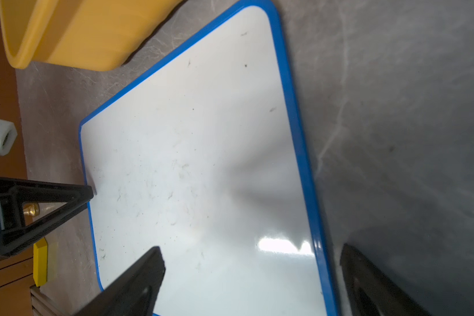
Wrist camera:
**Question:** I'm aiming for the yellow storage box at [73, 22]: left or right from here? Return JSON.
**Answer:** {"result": "left"}

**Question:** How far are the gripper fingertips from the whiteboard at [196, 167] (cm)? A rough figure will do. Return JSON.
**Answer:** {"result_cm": 8}

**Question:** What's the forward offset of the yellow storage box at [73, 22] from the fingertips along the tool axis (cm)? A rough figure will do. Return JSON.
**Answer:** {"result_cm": 9}

